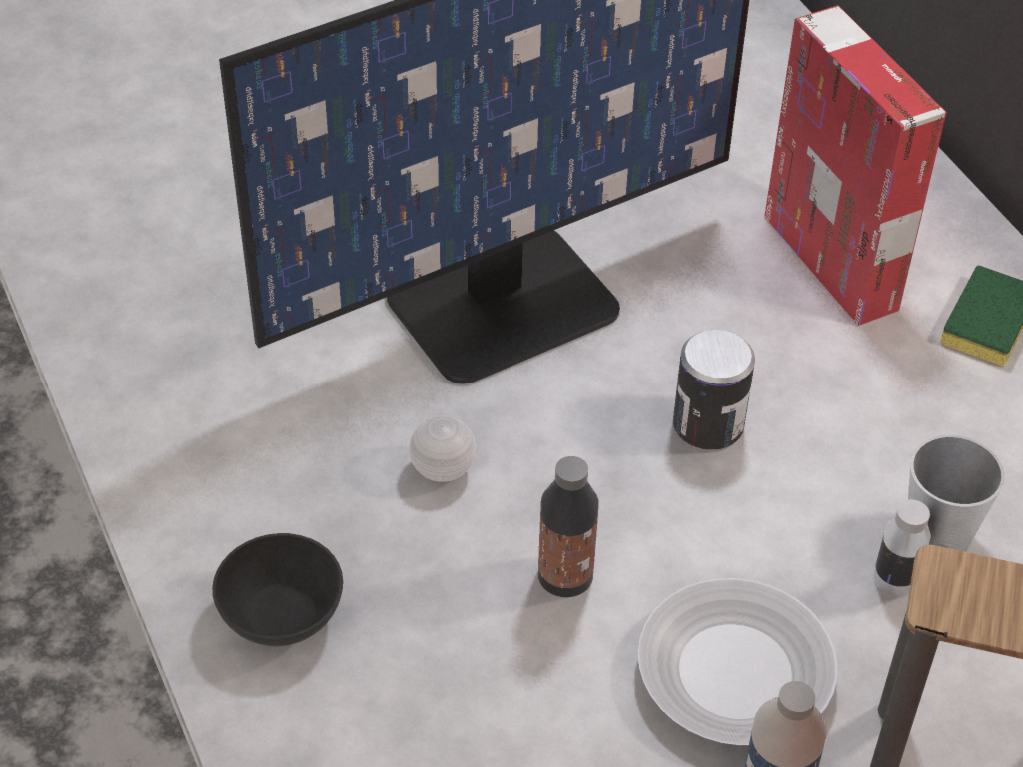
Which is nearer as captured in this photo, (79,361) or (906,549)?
(906,549)

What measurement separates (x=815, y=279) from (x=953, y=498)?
13.82 inches

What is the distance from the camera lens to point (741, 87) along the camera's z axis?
7.597 feet

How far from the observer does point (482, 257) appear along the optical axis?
1973 millimetres

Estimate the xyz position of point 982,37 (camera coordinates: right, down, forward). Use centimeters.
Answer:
(53.9, -39.6, 213.1)

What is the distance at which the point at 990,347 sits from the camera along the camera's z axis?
78.29 inches

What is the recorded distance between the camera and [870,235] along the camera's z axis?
76.84 inches

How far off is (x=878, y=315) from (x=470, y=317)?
44.8cm

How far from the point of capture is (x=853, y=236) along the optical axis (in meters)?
1.984

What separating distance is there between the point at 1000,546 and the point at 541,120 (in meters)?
0.622

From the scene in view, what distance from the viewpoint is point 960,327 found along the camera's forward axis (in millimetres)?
2003

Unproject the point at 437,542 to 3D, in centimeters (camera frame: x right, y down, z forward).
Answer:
(-7.3, 15.6, 182.9)

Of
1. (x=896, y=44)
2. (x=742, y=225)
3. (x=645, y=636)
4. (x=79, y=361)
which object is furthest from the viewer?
(x=896, y=44)

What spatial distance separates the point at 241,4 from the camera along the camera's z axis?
2.417 metres

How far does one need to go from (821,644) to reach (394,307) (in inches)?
24.03

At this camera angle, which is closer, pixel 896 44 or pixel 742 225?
pixel 742 225

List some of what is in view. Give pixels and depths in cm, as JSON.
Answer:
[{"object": "monitor", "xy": [467, 160], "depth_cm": 186.1}, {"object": "box", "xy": [851, 163], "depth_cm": 193.9}]

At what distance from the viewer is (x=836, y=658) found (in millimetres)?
1715
